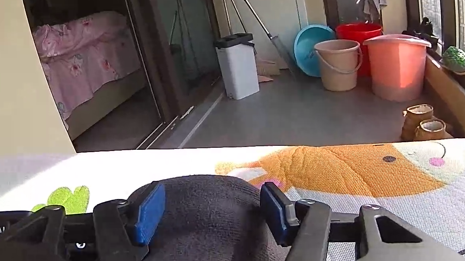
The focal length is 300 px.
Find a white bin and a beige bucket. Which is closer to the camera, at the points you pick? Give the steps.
White bin: at (235, 49), depth ≈ 173.1 cm
Beige bucket: at (339, 56), depth ≈ 154.2 cm
Comparison: 154.2 < 173.1
Closer to the camera: beige bucket
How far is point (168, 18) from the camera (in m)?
1.95
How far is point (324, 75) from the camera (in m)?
1.67
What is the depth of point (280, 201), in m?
0.11
